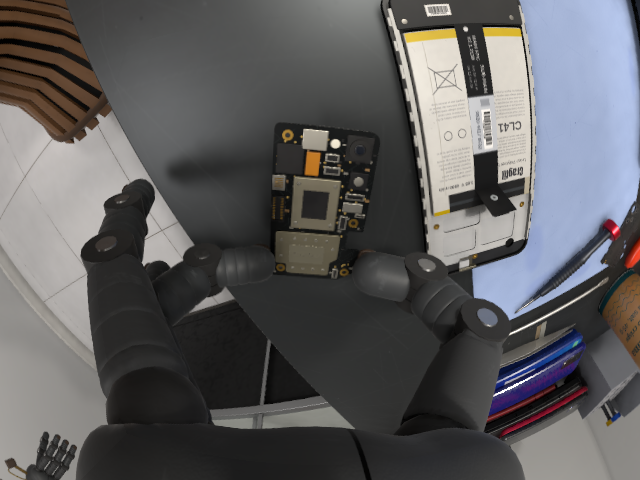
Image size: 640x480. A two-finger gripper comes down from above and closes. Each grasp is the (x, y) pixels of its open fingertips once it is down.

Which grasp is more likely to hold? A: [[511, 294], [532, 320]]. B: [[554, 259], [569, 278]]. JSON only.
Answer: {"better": "B", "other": "slips"}

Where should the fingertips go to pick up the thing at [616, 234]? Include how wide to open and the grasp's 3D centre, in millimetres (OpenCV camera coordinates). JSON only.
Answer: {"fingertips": [[576, 233], [593, 261]], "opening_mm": 56, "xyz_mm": [215, 7, 160]}

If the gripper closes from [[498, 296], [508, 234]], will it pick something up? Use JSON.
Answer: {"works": false, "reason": "misses"}

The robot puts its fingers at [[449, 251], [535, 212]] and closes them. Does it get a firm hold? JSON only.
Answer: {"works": false, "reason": "misses"}

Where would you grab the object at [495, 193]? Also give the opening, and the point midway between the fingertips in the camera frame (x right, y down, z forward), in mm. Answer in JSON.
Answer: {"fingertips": [[488, 172], [492, 218]], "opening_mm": 28, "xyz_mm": [89, -23, 130]}

